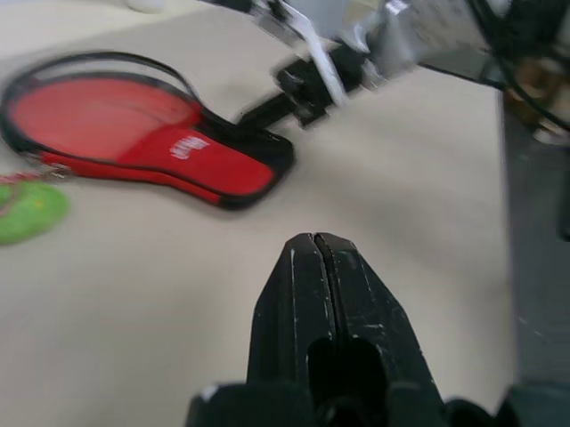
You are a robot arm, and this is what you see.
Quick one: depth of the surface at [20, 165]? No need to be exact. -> 28 cm
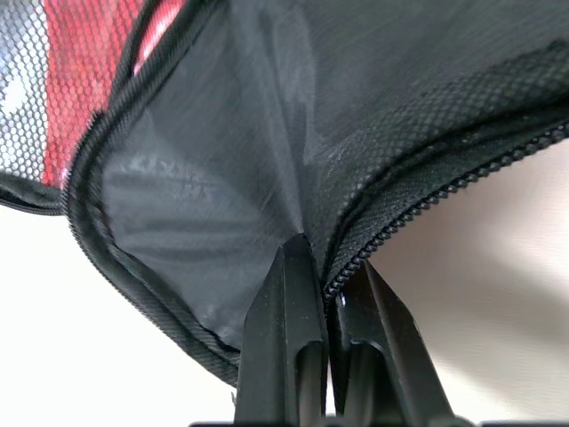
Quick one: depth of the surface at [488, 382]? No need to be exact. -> 11 cm
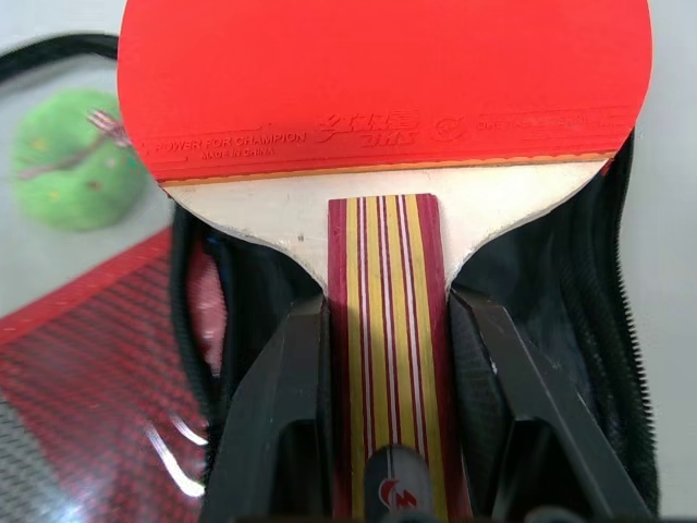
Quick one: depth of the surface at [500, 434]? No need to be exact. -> 6 cm
